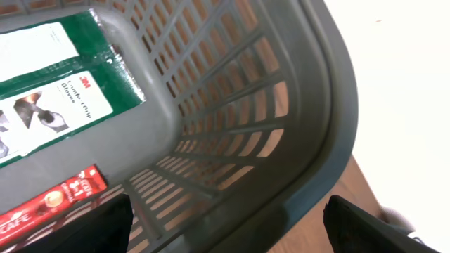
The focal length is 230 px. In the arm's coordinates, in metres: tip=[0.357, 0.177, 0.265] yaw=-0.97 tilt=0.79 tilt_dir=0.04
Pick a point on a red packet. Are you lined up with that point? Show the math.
Red packet: at (85, 185)
Where the gripper would land if lowered vertically: (141, 181)
Error right in the picture ≈ -0.065 m
Error up in the picture ≈ -0.004 m
Picture right, in the arm's axes = (cos(yaw), sin(yaw)) = (cos(-0.97), sin(-0.97)) = (0.565, -0.825)
Picture up, in the arm's axes = (-sin(yaw), cos(yaw)) = (0.825, 0.565)
Move = error right * picture right + error up * picture up = -0.065 * (0.565, -0.825) + (-0.004) * (0.825, 0.565) = (-0.040, 0.051) m
Goal = tip + move = (0.357, 0.177) + (-0.040, 0.051) = (0.317, 0.228) m
Length of the move = sqrt((-0.040)^2 + 0.051^2) = 0.065 m
Lined up (within 0.02 m)? 0.065 >= 0.02, so no
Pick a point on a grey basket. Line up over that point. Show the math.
Grey basket: at (222, 114)
Where the gripper would land if lowered vertically: (141, 181)
Error right in the picture ≈ 0.071 m
Error up in the picture ≈ 0.079 m
Picture right, in the arm's axes = (cos(yaw), sin(yaw)) = (cos(-0.97), sin(-0.97)) = (0.565, -0.825)
Picture up, in the arm's axes = (-sin(yaw), cos(yaw)) = (0.825, 0.565)
Move = error right * picture right + error up * picture up = 0.071 * (0.565, -0.825) + 0.079 * (0.825, 0.565) = (0.105, -0.014) m
Goal = tip + move = (0.357, 0.177) + (0.105, -0.014) = (0.462, 0.163) m
Length of the move = sqrt(0.105^2 + (-0.014)^2) = 0.106 m
Already lined up (within 0.02 m)? 0.106 >= 0.02, so no
